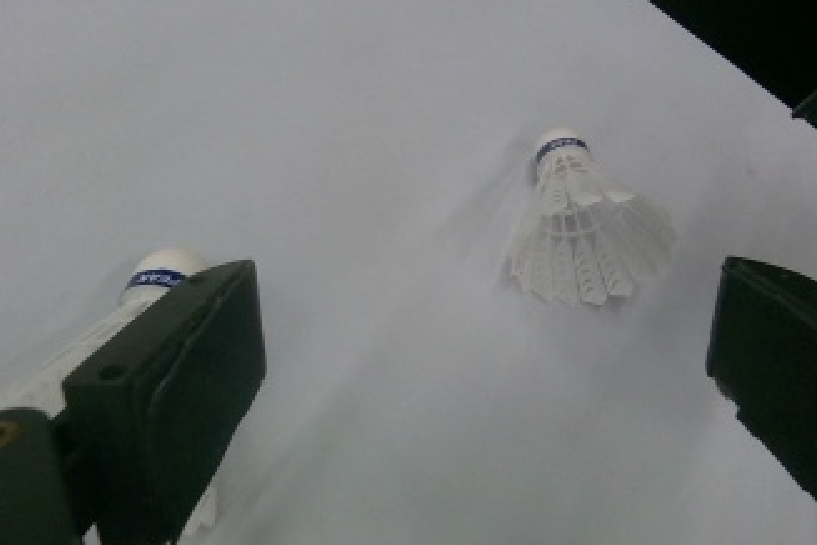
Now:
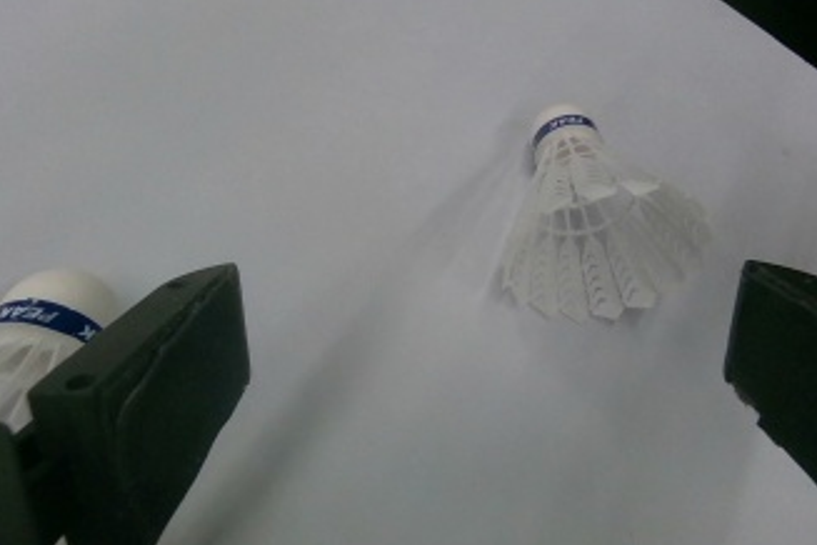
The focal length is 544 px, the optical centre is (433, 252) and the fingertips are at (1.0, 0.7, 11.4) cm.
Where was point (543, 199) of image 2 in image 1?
[544, 205]
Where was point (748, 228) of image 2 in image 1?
[714, 233]
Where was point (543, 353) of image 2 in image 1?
[541, 331]
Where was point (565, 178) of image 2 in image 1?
[562, 189]
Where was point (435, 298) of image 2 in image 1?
[455, 284]
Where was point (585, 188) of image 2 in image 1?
[578, 197]
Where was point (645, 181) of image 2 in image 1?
[625, 192]
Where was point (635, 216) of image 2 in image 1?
[618, 221]
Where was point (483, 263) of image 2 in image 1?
[494, 256]
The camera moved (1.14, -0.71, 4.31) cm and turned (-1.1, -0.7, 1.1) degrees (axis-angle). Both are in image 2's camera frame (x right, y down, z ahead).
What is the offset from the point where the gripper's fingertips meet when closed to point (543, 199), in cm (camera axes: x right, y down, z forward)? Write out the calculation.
Match in image 1: (544, 205)
Lens distortion: small
Without the rotation = (544, 205) rotated by (1.1, 0.7, -1.1) degrees = (550, 192)
Disparity in x = 550 - 543 = 7 px, too small to triangulate
Depth: about 18.9 cm
Right of the camera = (x - centre x) * depth / focal length = (543 - 433) * 18.9 / 544 = 3.8 cm
Down from the camera = (y - centre y) * depth / focal length = (199 - 252) * 18.9 / 544 = -1.8 cm
From the fingertips = (right, down, depth) - fingertips = (3.8, -1.8, 18.9) - (1.0, 0.7, 11.4) = (2.8, -2.5, 7.5) cm
Between the fingers? no
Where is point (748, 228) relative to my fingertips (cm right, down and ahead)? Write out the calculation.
Match in image 1: (714, 233)
Lens distortion: small
Without the rotation = (714, 233) rotated by (1.1, 0.7, -1.1) degrees = (722, 217)
Disparity in x = 722 - 748 = -26 px
Pixels from centre = 722 - 433 = 289 px
Depth = (focal length * move right - pixels from centre * move ahead) / disparity = (544 * 1.14 - 289 * 4.31) / (-26) = (620.16 - 1245.59) / (-26) = -625.43 / (-26) = 24.1 cm
Right of the camera = (x - centre x) * depth / focal length = (748 - 433) * 24.1 / 544 = 14.0 cm
Down from the camera = (y - centre y) * depth / focal length = (228 - 252) * 24.1 / 544 = -1.1 cm
From the fingertips = (right, down, depth) - fingertips = (14.0, -1.1, 24.1) - (1.0, 0.7, 11.4) = (13.0, -1.8, 12.7) cm
Between the fingers? no
